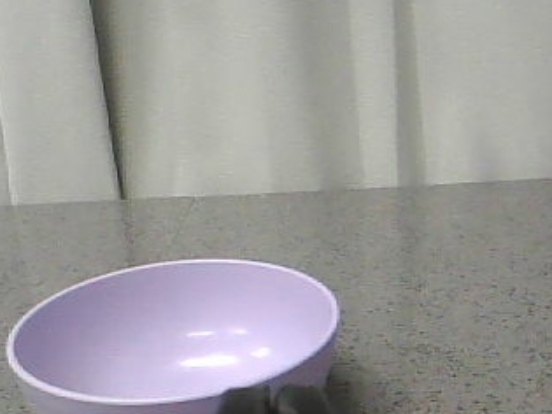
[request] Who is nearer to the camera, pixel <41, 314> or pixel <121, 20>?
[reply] pixel <41, 314>
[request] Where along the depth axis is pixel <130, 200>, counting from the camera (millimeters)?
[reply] about 739 millimeters
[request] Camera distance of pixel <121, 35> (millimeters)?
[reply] about 722 millimeters
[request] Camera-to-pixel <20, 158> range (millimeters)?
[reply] about 740 millimeters
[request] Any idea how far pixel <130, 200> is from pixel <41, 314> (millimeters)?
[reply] about 370 millimeters
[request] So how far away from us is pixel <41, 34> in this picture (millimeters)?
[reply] about 702 millimeters
